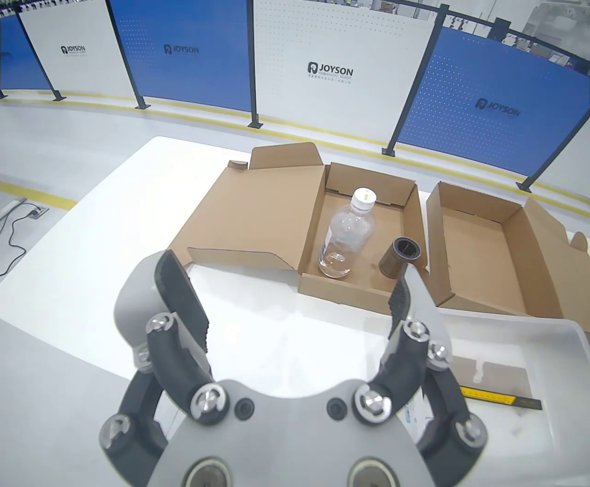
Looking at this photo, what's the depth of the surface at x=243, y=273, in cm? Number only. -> 41.9
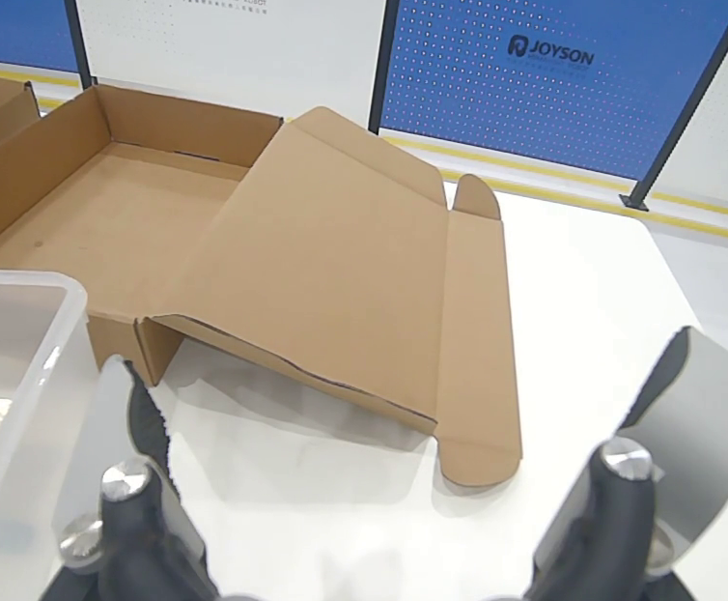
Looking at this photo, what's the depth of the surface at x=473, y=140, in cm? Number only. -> 237.9
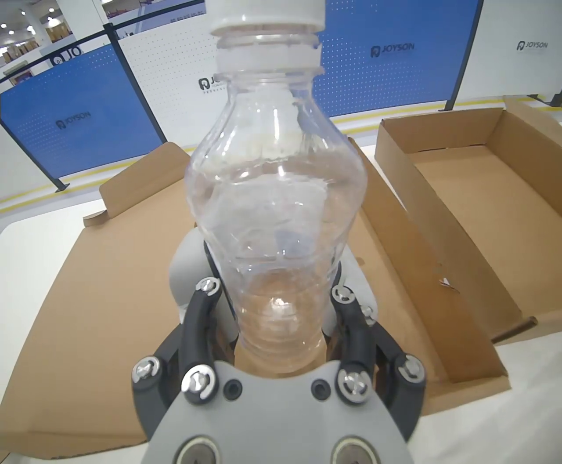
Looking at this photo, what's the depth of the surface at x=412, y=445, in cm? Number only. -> 14.5
